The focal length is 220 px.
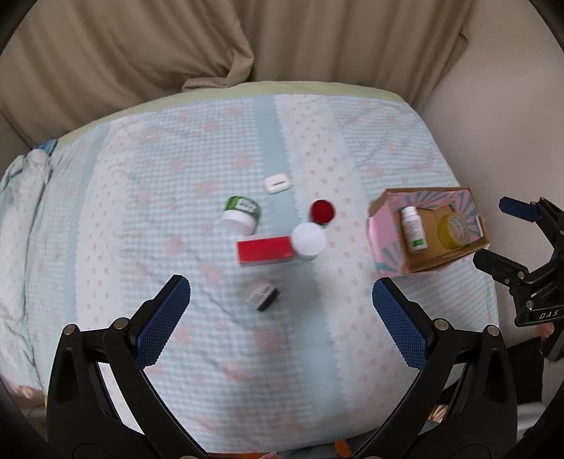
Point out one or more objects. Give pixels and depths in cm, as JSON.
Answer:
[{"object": "white bottle", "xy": [413, 228], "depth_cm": 41.7}, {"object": "yellow jar", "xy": [455, 228], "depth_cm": 42.8}, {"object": "red-lidded jar", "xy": [322, 211], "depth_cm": 43.7}, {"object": "white earbud case", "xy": [277, 184], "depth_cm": 47.5}, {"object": "red box", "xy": [264, 250], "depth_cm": 39.2}, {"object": "white-lidded jar", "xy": [309, 240], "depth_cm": 40.9}]

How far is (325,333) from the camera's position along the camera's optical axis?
36.1cm

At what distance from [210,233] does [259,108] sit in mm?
403

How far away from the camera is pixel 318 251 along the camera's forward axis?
404 millimetres

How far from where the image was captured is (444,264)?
0.35 m

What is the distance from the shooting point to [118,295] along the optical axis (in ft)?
1.11

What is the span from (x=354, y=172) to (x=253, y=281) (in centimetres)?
35.6

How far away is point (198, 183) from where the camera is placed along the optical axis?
467mm

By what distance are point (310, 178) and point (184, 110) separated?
450mm

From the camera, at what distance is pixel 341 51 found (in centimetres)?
61.8

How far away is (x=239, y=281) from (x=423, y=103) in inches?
42.42

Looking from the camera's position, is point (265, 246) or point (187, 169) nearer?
point (265, 246)

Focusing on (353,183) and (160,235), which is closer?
(160,235)

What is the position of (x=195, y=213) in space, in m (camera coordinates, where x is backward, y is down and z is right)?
(-0.436, -0.014, -0.183)

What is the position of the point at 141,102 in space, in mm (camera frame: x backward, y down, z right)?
(-636, -466, -556)

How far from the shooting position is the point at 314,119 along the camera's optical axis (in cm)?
58.4

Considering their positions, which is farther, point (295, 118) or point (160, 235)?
point (295, 118)

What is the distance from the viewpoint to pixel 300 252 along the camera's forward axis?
0.40 m
